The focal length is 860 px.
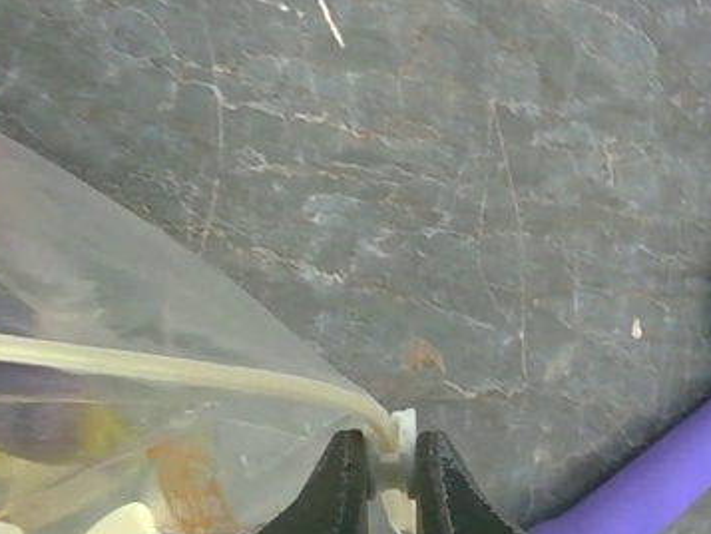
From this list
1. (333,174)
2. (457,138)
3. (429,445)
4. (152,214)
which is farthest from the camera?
(457,138)

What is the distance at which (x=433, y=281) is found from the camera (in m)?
0.376

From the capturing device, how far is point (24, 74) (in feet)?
1.019

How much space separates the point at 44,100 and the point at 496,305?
0.204m

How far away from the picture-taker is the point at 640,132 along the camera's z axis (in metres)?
0.429

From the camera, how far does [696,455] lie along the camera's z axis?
40.2 cm

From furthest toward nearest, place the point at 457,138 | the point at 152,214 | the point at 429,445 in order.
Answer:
the point at 457,138
the point at 152,214
the point at 429,445

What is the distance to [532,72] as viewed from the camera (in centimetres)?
40.2

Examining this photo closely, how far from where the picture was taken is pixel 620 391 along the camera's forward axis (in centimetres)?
42.0

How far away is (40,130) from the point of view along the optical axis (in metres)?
0.312

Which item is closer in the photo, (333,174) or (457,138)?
(333,174)

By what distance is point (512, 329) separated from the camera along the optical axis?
0.393m

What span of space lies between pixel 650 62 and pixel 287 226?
8.34 inches

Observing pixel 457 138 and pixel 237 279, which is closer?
pixel 237 279

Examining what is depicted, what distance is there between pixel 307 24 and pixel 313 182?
0.204ft

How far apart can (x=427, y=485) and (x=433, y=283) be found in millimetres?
265

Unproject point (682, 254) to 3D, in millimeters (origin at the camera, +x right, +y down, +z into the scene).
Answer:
(170, -7, 440)

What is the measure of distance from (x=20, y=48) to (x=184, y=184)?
7.0 centimetres

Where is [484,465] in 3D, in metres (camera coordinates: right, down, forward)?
(0.059, 0.091, 0.385)

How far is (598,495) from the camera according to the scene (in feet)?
1.273

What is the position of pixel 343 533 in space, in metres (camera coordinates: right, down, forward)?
(-0.001, 0.030, 0.095)

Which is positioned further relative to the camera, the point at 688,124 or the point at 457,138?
the point at 688,124

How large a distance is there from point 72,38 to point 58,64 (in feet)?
0.035
